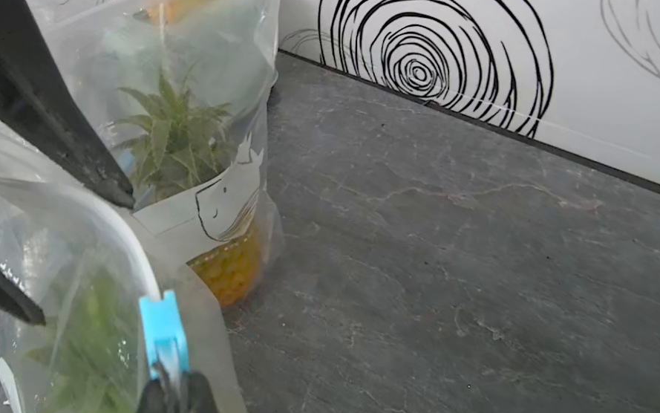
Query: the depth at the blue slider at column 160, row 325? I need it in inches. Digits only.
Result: 4.0
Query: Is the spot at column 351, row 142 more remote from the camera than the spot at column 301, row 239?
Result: yes
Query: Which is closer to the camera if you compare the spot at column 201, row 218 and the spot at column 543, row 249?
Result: spot at column 201, row 218
